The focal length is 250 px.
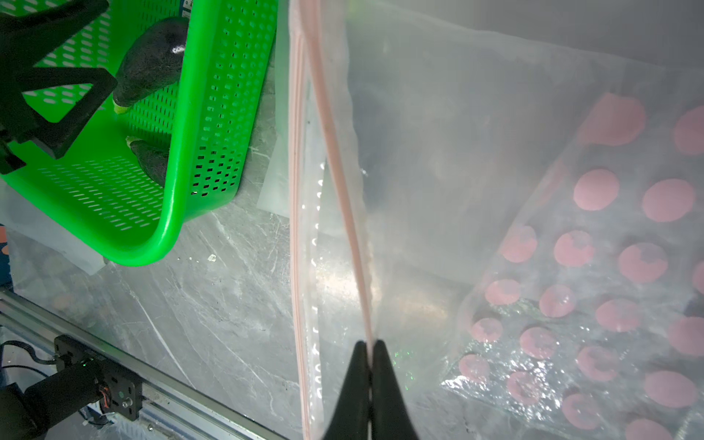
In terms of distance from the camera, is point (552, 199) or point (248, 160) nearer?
point (552, 199)

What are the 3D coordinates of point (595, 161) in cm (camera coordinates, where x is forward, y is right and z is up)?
(16.5, 15.5, 3.3)

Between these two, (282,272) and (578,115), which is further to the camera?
(282,272)

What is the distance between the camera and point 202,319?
32.3 cm

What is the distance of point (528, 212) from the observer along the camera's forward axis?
7.12 inches

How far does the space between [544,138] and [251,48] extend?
0.759ft

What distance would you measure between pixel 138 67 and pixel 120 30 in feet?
0.313

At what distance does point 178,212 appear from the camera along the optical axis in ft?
0.579

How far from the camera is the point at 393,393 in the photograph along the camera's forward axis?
0.062 m

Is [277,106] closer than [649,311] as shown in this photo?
No

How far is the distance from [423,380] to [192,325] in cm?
30.3

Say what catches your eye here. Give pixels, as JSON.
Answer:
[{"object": "zipper", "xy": [336, 151]}, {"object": "bag", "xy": [438, 151]}]

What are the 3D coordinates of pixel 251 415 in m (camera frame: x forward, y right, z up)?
(0.319, -0.145, -0.243)

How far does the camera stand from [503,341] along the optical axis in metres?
0.204

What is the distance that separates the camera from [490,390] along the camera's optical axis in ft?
0.707

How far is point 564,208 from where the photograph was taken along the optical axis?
0.173 m

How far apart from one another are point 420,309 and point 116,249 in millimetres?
257

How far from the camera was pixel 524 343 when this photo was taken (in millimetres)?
198
